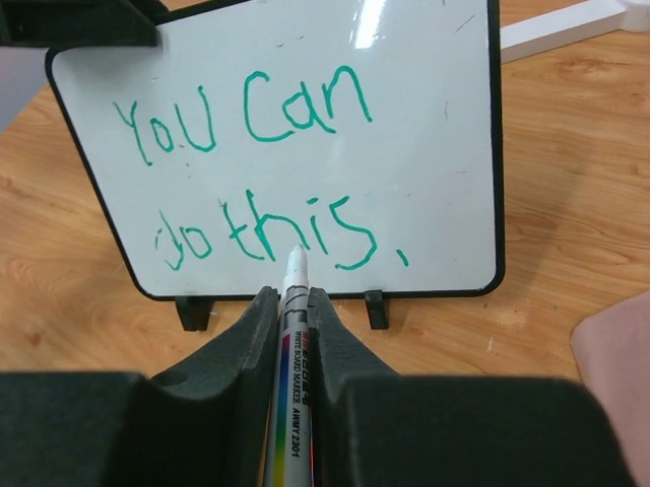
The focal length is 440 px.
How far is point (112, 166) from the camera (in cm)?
33.1
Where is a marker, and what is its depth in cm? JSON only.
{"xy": [288, 445], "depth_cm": 8.8}
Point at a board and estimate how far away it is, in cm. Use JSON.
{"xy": [285, 131], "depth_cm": 28.3}
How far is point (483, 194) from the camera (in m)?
0.27
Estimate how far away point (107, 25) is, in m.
0.26
